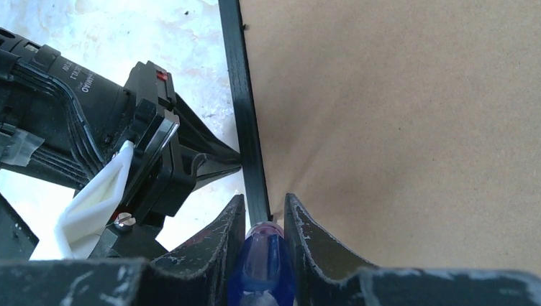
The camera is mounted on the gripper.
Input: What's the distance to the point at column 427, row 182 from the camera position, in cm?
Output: 20.1 centimetres
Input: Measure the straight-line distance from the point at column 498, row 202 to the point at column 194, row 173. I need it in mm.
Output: 182 millimetres
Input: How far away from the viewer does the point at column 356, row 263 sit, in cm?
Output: 7.0 centimetres
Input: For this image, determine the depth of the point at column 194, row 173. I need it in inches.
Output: 5.9 inches
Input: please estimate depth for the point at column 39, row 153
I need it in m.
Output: 0.139 metres
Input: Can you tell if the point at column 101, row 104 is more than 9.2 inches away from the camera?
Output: no
